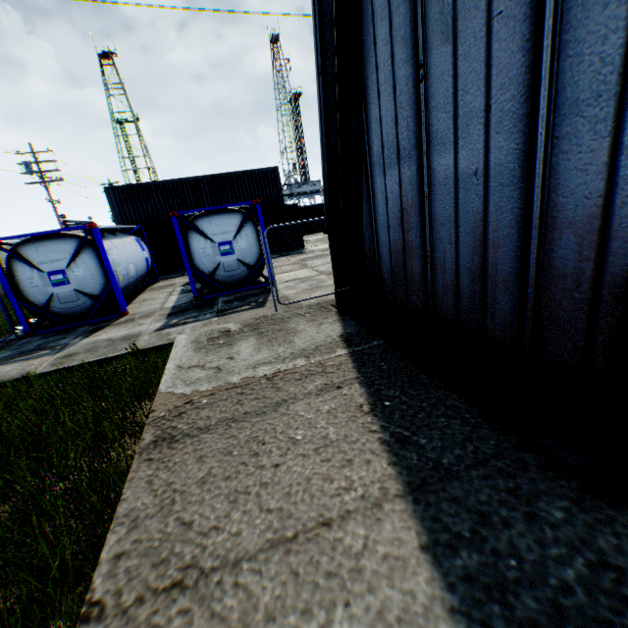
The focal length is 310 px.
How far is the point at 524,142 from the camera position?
7.45 ft

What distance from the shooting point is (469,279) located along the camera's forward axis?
10.2 ft

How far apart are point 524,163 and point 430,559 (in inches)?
105

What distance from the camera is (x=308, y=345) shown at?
4.68 meters

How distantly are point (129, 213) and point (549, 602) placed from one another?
26.5 m

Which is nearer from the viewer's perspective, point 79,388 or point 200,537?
point 200,537

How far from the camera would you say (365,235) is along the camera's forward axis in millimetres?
5043

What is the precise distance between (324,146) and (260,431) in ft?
13.9

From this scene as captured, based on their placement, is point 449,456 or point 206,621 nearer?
point 206,621

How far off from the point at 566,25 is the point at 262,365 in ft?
13.4

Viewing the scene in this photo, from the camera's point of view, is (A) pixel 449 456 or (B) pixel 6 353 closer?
(A) pixel 449 456

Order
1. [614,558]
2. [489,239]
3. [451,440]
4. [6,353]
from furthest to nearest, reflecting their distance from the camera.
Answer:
[6,353] → [489,239] → [451,440] → [614,558]

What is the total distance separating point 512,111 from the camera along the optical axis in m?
2.30

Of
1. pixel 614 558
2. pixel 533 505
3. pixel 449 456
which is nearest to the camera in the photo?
pixel 614 558

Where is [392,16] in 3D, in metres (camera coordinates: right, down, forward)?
(0.82, -3.12, 3.29)

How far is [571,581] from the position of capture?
1532 mm

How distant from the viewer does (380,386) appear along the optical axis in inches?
133

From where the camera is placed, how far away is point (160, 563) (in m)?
1.92

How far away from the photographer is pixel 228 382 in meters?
3.99

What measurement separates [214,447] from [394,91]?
165 inches

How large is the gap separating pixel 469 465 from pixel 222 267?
33.8 ft

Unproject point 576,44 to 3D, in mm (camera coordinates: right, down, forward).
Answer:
(1545, -1585, 1848)

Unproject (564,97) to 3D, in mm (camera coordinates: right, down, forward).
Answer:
(1570, -1355, 1967)
